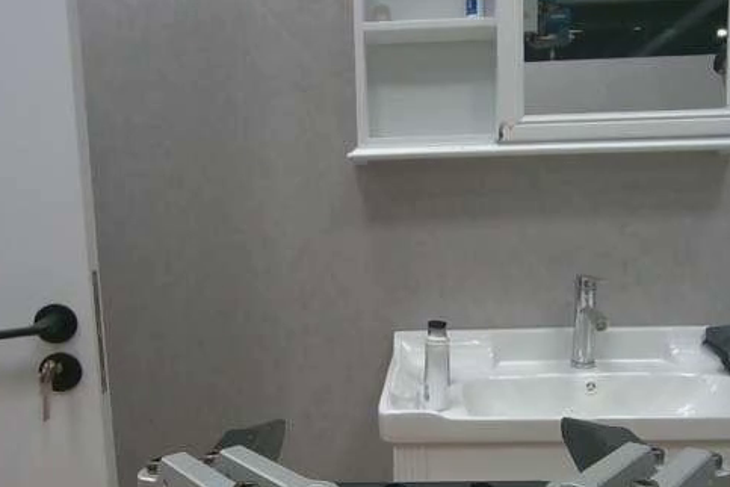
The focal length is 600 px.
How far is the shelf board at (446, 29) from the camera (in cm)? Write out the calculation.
Real size ≈ 25.6 cm
Edge pixels: (365, 33), (494, 28)
Size in the image = √((494 - 365)² + (33 - 28)²) = 129 px
Depth = focal length · real size / size in the image = 600 · 25.6 / 129 = 119.1 cm
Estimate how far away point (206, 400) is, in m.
1.37
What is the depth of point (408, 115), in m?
1.26
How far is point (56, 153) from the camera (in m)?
0.75
